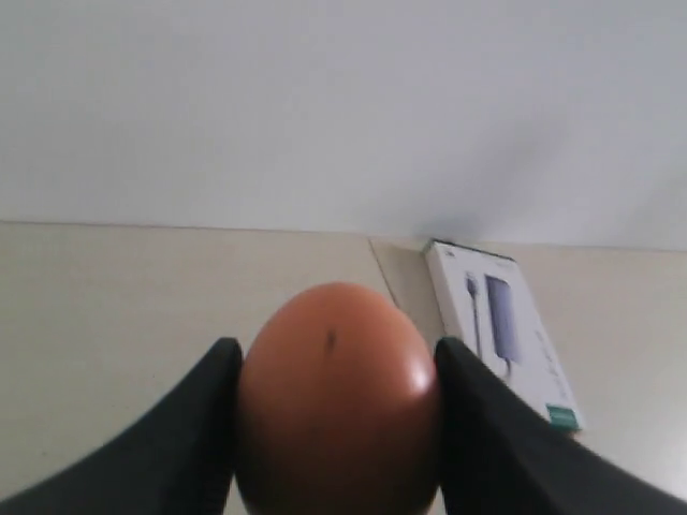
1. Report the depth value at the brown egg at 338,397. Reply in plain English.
The brown egg at 338,397 lies at roughly 8.9 centimeters from the camera.
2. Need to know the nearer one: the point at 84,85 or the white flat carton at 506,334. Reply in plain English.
Comparing how far the point at 84,85 and the white flat carton at 506,334 are from the camera, the nearer is the point at 84,85.
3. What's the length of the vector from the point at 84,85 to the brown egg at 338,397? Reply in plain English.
From the point at 84,85 to the brown egg at 338,397 it is 32.9 centimeters.
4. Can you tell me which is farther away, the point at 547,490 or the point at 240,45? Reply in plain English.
Between the point at 547,490 and the point at 240,45, the one lying at greater depth is the point at 240,45.
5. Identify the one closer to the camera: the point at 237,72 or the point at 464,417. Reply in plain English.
Looking at the point at 237,72 and the point at 464,417, the camera sits closer to the point at 464,417.
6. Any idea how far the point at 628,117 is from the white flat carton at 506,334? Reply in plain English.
A straight line from the point at 628,117 to the white flat carton at 506,334 would be 25.1 centimeters long.
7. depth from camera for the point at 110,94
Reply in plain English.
From the lens, the point at 110,94 is about 35.6 centimeters away.
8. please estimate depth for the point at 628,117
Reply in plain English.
In camera coordinates, the point at 628,117 has a depth of 53.8 centimeters.
